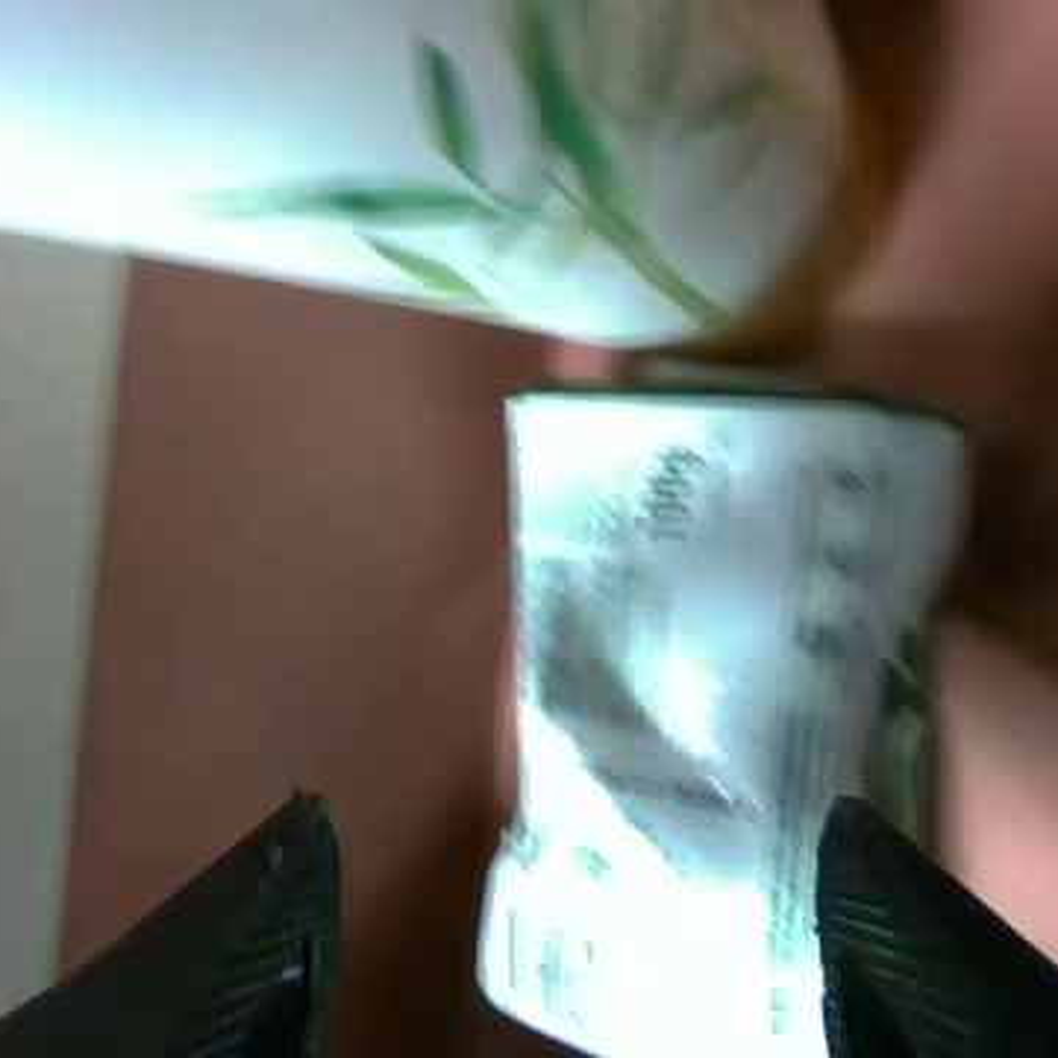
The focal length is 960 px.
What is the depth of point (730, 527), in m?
0.108
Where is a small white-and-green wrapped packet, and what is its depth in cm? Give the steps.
Location: (721, 677)
Endpoints: (515, 713), (920, 733)
Apparent size = sqrt((920 - 515)^2 + (733 - 713)^2) = 405 px
Actual size ≈ 5.0 cm
Distance from the camera = focal length * actual size / apparent size = 960 * 5.0 / 405 = 11.9 cm
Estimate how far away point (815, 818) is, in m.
0.107
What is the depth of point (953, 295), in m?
0.124
